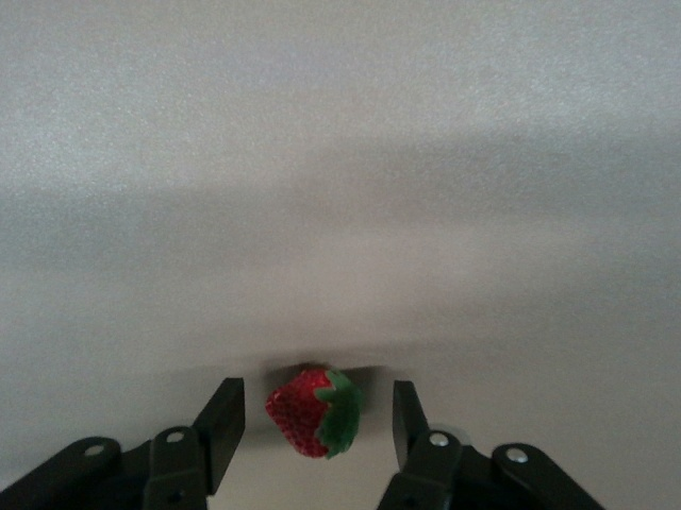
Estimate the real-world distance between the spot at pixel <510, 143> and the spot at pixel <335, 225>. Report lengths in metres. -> About 0.067 metres
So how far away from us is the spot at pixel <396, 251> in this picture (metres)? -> About 0.151 metres
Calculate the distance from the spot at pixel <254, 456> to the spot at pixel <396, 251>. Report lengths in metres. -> About 0.105 metres
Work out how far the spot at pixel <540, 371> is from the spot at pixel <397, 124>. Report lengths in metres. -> About 0.112 metres
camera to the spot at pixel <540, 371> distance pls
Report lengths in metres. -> About 0.164 metres
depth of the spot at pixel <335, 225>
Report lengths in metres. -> About 0.149 metres
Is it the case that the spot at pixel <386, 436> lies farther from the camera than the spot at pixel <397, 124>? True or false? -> True
